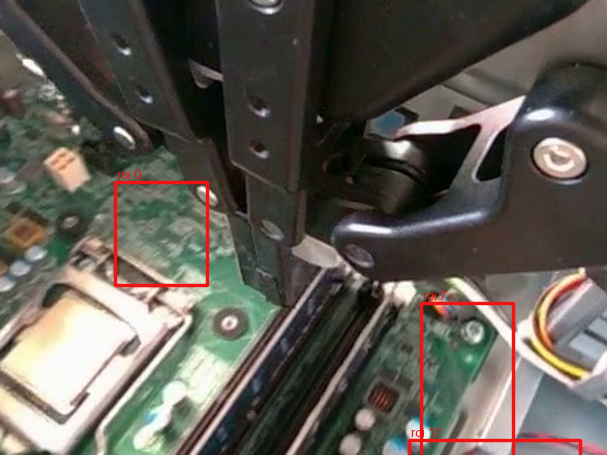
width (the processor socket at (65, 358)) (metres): 0.067
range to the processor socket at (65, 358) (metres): 0.193
